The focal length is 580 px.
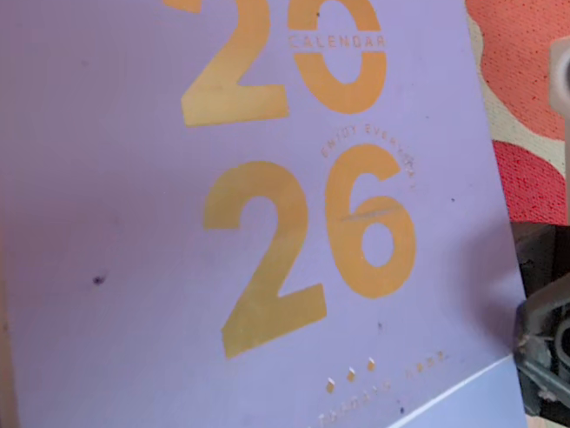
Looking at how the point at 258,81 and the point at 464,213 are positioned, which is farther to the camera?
the point at 464,213

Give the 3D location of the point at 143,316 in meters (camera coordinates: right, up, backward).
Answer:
(-0.026, -0.016, -0.109)

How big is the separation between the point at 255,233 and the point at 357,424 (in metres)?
0.049

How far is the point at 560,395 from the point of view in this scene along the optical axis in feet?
0.594

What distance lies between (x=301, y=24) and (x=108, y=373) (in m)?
0.086

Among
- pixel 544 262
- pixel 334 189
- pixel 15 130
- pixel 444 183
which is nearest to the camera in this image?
pixel 15 130

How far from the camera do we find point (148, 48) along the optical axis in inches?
4.43

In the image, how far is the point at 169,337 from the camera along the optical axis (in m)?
0.112

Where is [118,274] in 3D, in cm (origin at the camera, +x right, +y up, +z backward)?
(-3.0, -0.9, -10.6)

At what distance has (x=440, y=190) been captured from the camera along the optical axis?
17.2 centimetres

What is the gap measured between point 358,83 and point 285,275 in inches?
2.12

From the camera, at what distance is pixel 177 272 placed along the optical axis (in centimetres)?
11.4

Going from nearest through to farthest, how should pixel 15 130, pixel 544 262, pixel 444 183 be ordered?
1. pixel 15 130
2. pixel 444 183
3. pixel 544 262

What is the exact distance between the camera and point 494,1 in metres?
0.468

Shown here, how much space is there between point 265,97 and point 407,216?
0.054 m

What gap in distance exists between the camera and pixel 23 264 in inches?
3.74

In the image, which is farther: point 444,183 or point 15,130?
point 444,183

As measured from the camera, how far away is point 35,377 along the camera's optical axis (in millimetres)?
96

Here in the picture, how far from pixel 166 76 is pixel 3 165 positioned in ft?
0.116

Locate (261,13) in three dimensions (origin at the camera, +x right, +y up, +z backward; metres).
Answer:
(-0.006, 0.045, -0.133)

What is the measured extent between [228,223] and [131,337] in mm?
29

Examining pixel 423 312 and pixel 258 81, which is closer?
pixel 258 81

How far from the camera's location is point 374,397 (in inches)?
5.76
